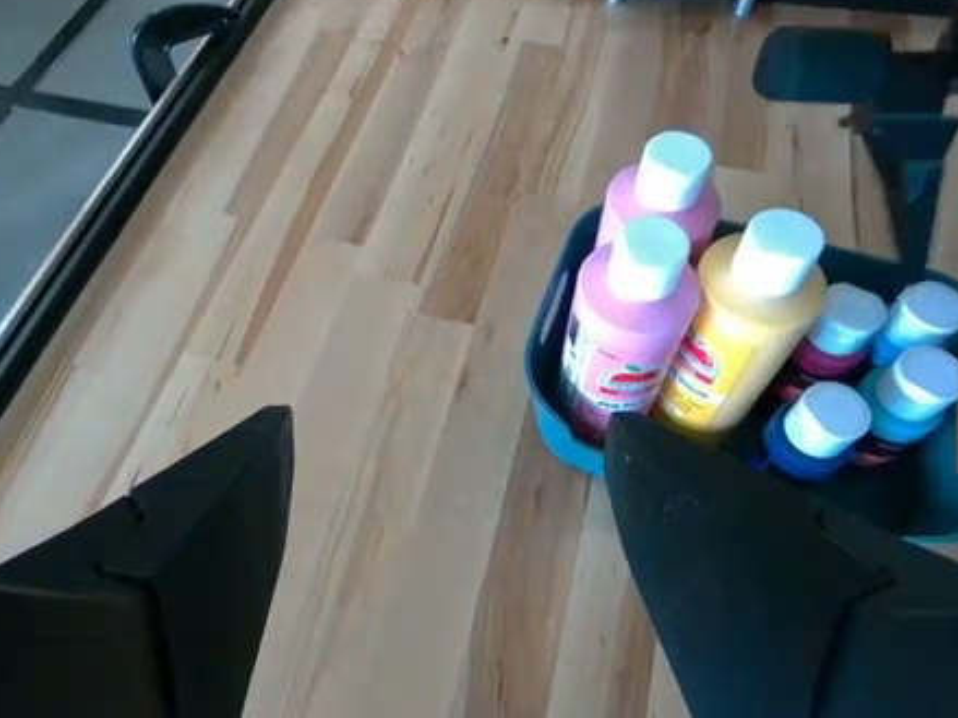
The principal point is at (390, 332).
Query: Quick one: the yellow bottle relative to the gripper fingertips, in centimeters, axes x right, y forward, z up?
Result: (13.0, 15.5, 4.0)
